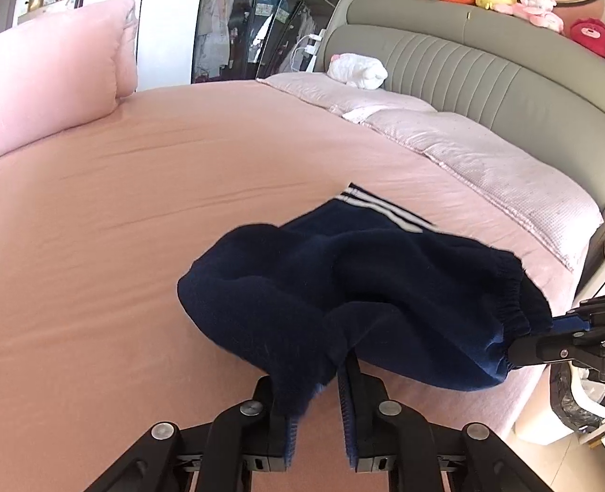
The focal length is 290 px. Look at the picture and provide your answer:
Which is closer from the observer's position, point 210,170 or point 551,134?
point 210,170

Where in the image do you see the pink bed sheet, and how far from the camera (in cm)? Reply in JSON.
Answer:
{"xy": [86, 236], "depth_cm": 26.9}

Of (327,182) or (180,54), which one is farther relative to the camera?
(180,54)

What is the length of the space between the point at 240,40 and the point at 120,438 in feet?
7.940

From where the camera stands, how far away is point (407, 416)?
0.217 ft

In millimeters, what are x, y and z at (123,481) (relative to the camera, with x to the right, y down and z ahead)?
(-43, 52, 41)

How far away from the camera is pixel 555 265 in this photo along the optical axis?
368 millimetres

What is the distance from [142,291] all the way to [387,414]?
22.8 centimetres

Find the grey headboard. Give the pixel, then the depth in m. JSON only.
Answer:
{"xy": [512, 80], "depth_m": 0.686}

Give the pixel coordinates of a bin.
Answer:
(569, 403)

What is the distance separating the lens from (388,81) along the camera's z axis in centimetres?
110.5

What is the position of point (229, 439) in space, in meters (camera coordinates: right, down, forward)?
(-0.019, 0.047, 0.059)

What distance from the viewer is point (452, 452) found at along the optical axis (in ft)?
0.179

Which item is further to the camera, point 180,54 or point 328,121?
point 180,54

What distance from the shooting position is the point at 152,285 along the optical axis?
0.234m

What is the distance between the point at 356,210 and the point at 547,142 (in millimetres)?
801

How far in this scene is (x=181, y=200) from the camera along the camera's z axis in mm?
345

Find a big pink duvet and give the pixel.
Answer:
(39, 89)

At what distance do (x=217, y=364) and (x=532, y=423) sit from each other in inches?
31.55

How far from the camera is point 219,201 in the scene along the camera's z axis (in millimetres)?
352

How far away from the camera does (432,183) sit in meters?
0.517
